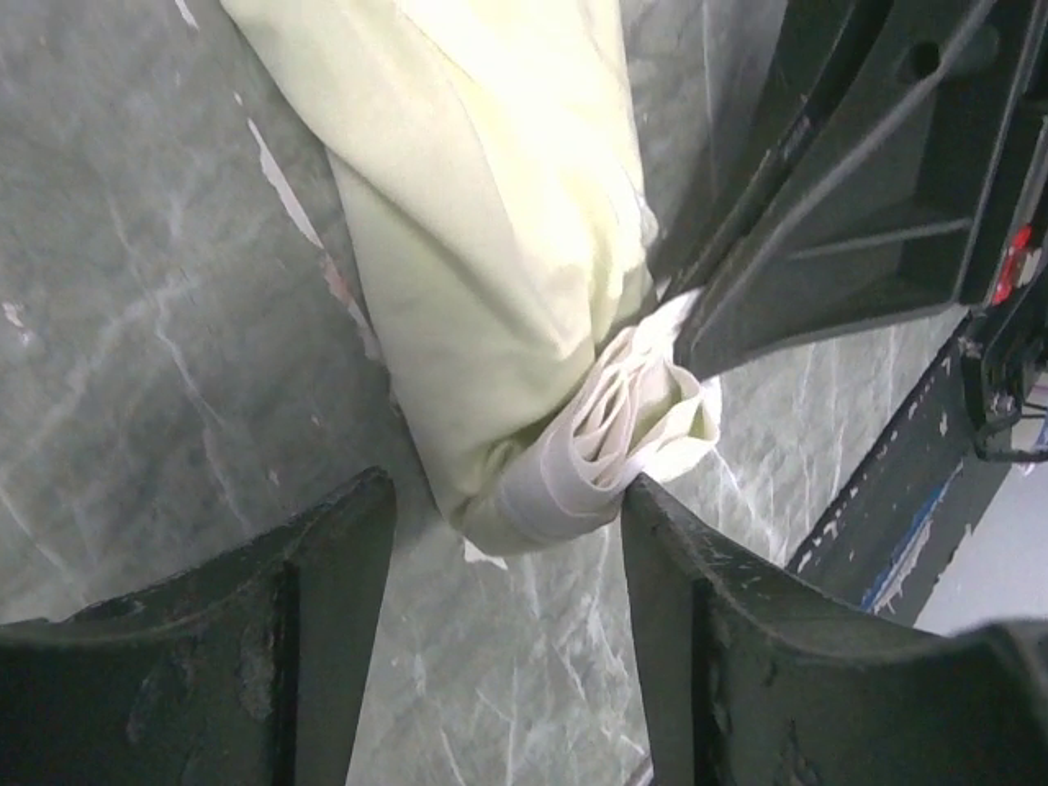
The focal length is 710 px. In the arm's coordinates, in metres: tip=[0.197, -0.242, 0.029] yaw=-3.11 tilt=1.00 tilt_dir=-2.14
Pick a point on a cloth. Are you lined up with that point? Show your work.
Cloth: pixel (459, 97)
Where the gripper would land if it went straight down: (502, 480)
Error right in the picture ≈ -0.012 m
Error up in the picture ≈ 0.075 m
Picture right, in the arm's axes = (cos(yaw), sin(yaw)) = (cos(-3.11), sin(-3.11)) = (-1.000, -0.032)
Picture up, in the arm's axes = (-sin(yaw), cos(yaw)) = (0.032, -1.000)
Move = error right × picture right + error up × picture up = -0.012 × (-1.000, -0.032) + 0.075 × (0.032, -1.000) = (0.014, -0.075) m
New position = tip + move = (0.197, -0.242) + (0.014, -0.075) = (0.211, -0.317) m
Length of the move = √(0.014² + (-0.075)²) = 0.076 m
Lined up (within 0.02 m)? 0.076 ≥ 0.02, so no
